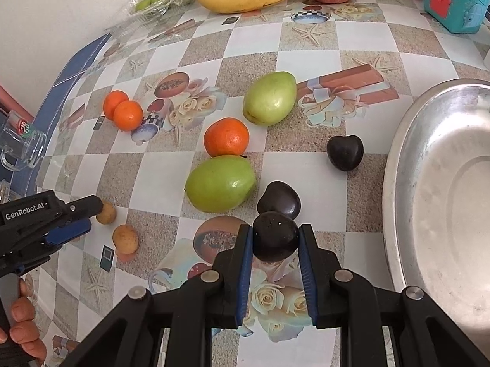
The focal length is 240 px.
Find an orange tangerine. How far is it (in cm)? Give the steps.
Position in the image: (226, 136)
Edge pixels: (203, 137), (249, 135)
Size in pixels = sqrt((249 - 203)**2 + (137 - 135)**2) = 46 px
Real size ~ 3.5 cm
Distance from the camera = focal length * real size / size in pixels = 240 * 3.5 / 46 = 18.3 cm
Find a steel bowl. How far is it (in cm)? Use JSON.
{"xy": [397, 152], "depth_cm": 13.4}
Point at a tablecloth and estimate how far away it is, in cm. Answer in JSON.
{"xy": [366, 47], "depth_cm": 21.3}
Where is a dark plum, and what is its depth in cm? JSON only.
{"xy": [275, 235], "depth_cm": 11.1}
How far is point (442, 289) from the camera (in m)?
0.118
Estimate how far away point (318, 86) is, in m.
0.205
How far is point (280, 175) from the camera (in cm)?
18.0
